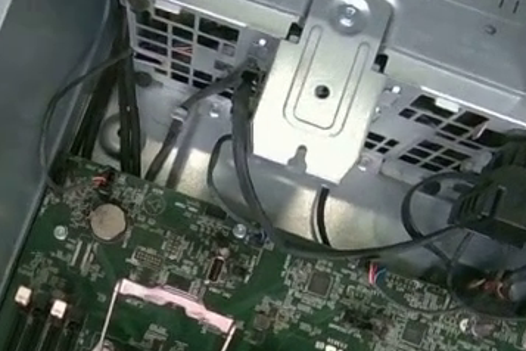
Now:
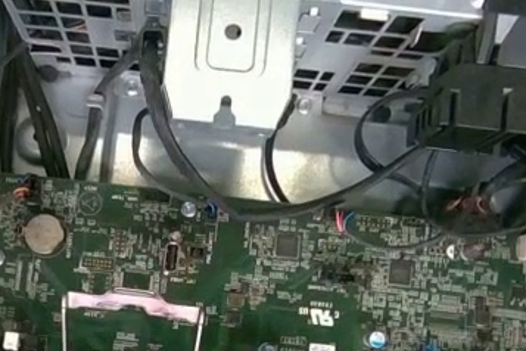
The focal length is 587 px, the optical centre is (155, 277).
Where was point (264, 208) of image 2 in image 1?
[307, 246]
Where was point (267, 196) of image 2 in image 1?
[312, 236]
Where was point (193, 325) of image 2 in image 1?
[222, 334]
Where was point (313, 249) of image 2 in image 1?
[341, 293]
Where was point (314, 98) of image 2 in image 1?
[375, 158]
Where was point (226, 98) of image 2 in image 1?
[302, 147]
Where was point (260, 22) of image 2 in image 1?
[347, 89]
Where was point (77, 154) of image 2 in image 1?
[152, 157]
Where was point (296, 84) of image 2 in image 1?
[363, 145]
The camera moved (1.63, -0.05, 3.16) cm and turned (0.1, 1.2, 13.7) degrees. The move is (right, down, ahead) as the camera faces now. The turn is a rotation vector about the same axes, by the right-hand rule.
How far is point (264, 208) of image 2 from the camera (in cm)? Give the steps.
Match in image 1: (307, 246)
Lens distortion: small
With the camera's turn undone = (307, 246) rotated by (-0.1, -1.2, -13.7) degrees = (283, 214)
Parallax in x = 283 - 264 = 19 px
Pixels from centre = 283 - 155 = 128 px
Depth = (focal length * move right - pixels from centre * move ahead) / parallax = (587 * 1.63 - 128 * 3.16) / 19 = (956.81 - 404.48) / 19 = 552.33 / 19 = 29.1 cm
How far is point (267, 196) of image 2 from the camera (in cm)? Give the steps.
Match in image 1: (312, 236)
Lens distortion: small
With the camera's turn undone = (312, 236) rotated by (-0.1, -1.2, -13.7) degrees = (285, 203)
Parallax in x = 285 - 267 = 18 px
Pixels from centre = 285 - 155 = 130 px
Depth = (focal length * move right - pixels from centre * move ahead) / parallax = (587 * 1.63 - 130 * 3.16) / 18 = (956.81 - 410.8) / 18 = 546.01 / 18 = 30.3 cm
